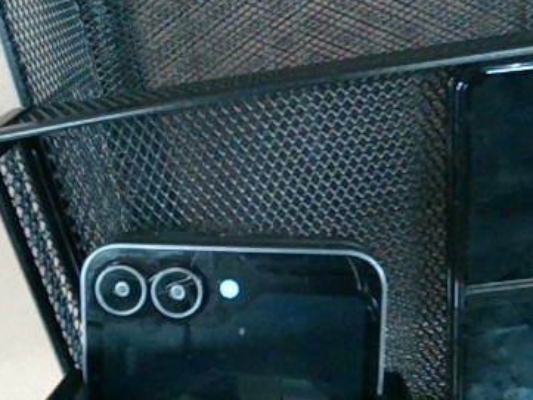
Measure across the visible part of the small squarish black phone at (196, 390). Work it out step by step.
Real size ≈ 7.5 cm
Edge pixels: (90, 390), (390, 390)
Apparent size = 390 - 90 = 300 px
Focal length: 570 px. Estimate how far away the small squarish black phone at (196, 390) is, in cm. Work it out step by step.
Distance from the camera = focal length × real size / apparent size = 570 × 7.5 / 300 = 14.2 cm
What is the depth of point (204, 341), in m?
0.141
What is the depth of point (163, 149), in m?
0.236
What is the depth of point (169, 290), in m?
0.140
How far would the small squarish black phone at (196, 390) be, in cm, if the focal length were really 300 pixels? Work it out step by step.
Distance from the camera = focal length × real size / apparent size = 300 × 7.5 / 300 = 7.5 cm
